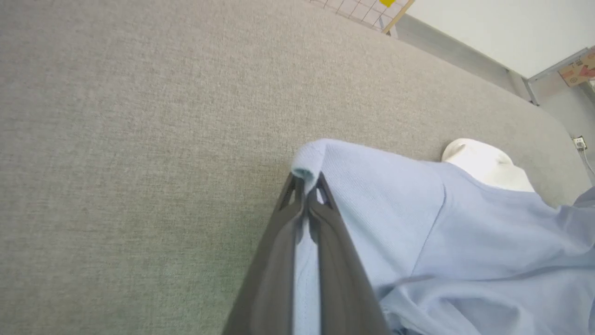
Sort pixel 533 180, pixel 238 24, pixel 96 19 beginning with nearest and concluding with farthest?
pixel 96 19
pixel 238 24
pixel 533 180

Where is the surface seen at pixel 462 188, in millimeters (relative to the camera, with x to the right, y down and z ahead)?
(165, 29, 225)

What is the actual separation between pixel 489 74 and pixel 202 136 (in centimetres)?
150.9

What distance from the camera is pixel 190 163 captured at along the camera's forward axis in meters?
0.147

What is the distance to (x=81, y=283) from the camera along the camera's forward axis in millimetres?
109

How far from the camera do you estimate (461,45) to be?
1.108 meters

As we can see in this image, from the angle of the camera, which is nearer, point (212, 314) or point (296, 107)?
point (212, 314)

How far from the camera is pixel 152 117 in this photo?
0.484 ft

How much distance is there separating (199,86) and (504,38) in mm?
1408

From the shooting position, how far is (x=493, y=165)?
264 mm

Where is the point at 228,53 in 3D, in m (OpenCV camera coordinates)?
(-0.055, -0.086, 0.186)

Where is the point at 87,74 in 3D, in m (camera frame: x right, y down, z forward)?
(-0.133, -0.054, 0.142)

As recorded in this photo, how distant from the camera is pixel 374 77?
250 mm

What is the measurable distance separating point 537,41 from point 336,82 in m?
1.422

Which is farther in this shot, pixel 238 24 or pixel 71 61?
pixel 238 24

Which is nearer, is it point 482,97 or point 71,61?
point 71,61

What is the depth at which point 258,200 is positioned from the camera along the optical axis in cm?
15.5

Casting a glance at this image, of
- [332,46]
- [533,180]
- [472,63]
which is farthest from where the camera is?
[472,63]

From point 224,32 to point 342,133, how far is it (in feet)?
0.433

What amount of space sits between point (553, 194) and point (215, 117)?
1.652 ft

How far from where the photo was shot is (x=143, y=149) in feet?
0.459

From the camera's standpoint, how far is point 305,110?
196 millimetres

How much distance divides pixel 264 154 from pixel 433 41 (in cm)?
118.0
